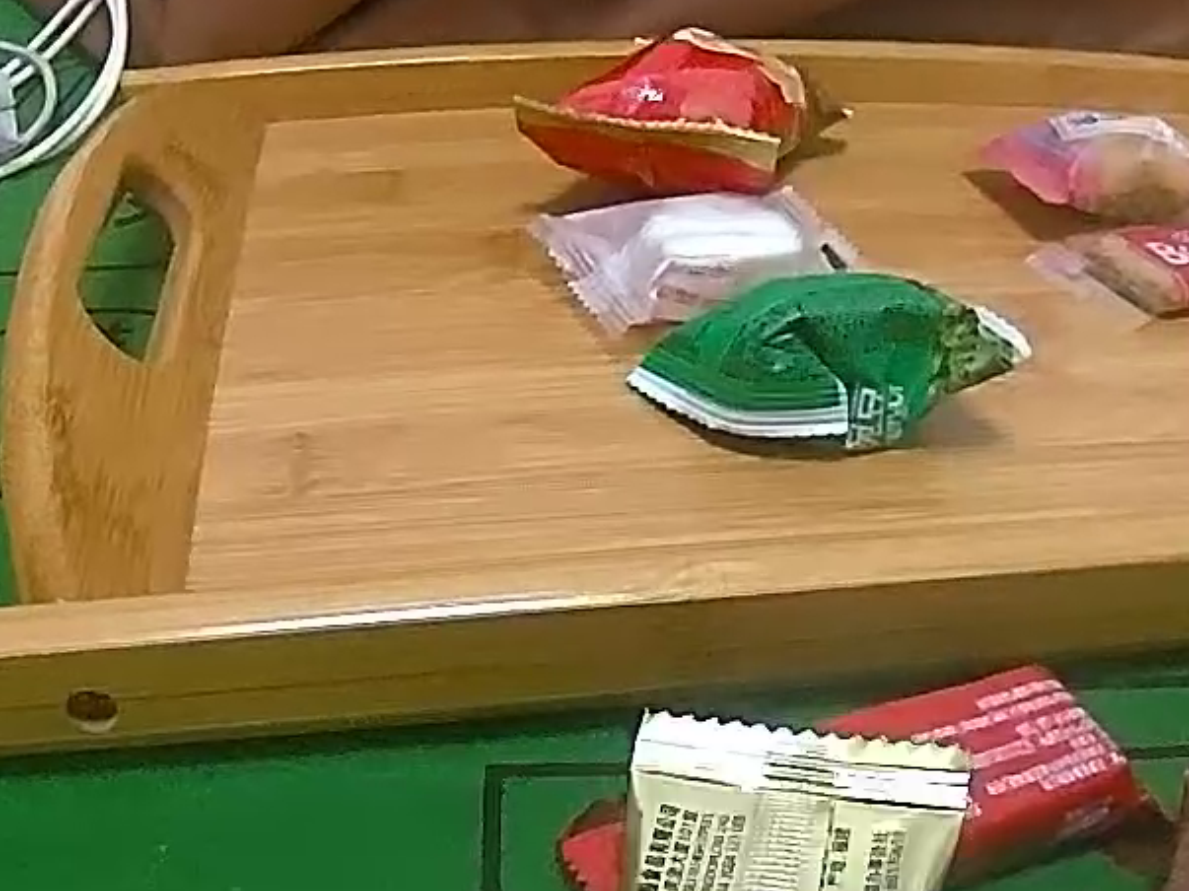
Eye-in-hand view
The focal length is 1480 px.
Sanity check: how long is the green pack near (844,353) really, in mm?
63

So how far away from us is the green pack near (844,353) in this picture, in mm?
264

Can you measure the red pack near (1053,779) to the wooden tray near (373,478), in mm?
133

